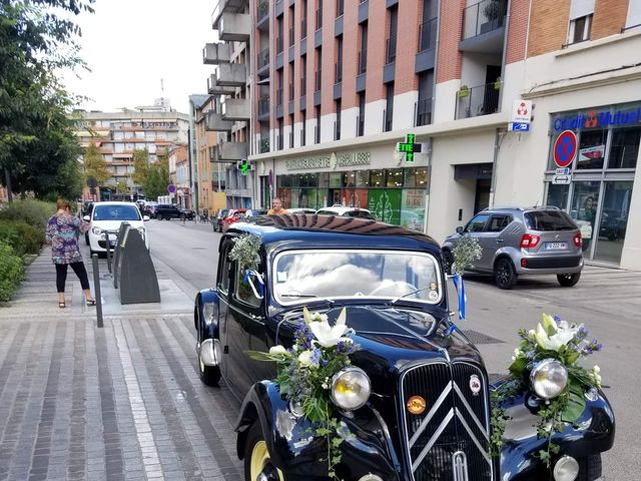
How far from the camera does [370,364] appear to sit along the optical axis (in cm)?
241

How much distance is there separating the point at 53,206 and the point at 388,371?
23.2m

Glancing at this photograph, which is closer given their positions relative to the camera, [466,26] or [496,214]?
[496,214]

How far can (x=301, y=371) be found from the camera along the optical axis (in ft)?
7.48

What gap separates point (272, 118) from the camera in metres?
33.9

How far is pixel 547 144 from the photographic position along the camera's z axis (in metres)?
14.0

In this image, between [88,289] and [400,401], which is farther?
[88,289]

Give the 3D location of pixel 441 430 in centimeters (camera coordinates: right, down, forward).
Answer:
(61, 96, 223)

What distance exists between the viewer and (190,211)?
149 ft

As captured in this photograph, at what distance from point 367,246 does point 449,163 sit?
15598mm

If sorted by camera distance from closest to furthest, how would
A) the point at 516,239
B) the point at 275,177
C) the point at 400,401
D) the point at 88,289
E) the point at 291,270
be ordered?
the point at 400,401 → the point at 291,270 → the point at 88,289 → the point at 516,239 → the point at 275,177

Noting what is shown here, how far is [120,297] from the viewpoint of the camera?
8.00 metres

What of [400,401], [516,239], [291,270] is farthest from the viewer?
[516,239]

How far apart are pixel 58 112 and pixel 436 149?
13.7 m

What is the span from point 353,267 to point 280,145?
31.0 m

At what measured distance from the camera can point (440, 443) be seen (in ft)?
7.32

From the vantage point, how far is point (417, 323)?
2928 millimetres

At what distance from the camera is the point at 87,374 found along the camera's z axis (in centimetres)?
491

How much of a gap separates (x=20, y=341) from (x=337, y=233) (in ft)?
16.3

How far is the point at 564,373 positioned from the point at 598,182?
41.6 feet

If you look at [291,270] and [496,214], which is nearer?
[291,270]

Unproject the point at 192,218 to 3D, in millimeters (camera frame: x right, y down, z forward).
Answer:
(-13090, -2207, 45344)

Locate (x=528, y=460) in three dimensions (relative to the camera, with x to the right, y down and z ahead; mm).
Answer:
(1134, 1200, 2414)
